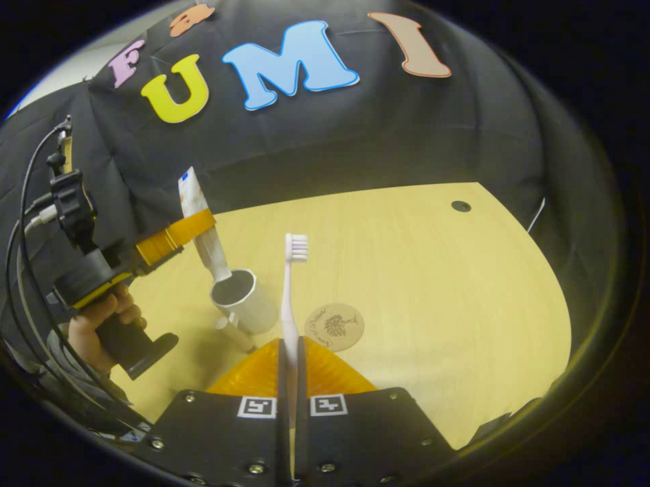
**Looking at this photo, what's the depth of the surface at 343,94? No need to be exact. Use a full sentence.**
Looking through the camera, the surface at 343,94 is about 440 millimetres away.

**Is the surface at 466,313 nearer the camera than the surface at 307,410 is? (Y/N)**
N

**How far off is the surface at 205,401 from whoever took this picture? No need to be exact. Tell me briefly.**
The surface at 205,401 is at a depth of 55 millimetres.

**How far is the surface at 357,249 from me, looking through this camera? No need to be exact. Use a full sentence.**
Measured from the camera, the surface at 357,249 is 459 millimetres away.

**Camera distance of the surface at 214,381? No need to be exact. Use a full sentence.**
The surface at 214,381 appears at a camera distance of 246 millimetres.

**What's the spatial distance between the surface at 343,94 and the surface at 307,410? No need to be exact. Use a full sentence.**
The segment joining the surface at 343,94 and the surface at 307,410 has a length of 643 millimetres.

